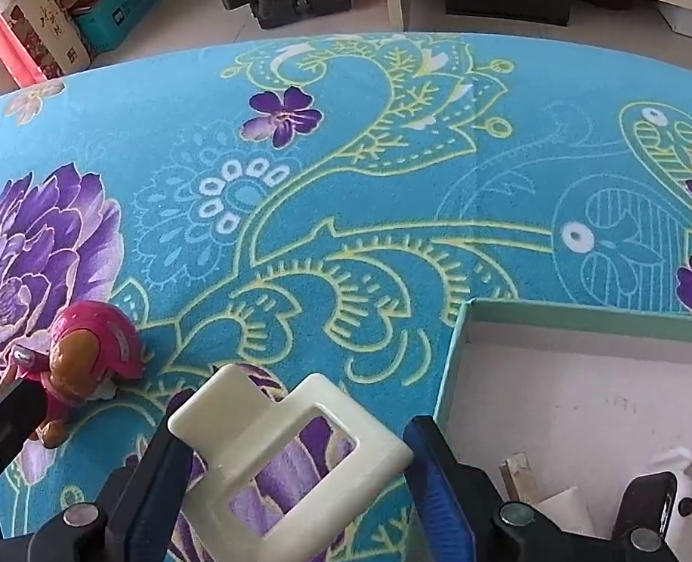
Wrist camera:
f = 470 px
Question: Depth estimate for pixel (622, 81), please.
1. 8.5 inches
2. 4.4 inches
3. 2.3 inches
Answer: 1

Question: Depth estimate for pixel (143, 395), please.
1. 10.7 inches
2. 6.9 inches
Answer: 2

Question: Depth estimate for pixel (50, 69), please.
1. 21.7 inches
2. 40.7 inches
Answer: 2

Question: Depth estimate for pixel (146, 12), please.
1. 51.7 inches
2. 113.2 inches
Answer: 1

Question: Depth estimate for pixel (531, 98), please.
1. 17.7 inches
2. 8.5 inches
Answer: 2

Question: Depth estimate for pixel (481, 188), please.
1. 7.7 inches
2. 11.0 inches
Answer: 1

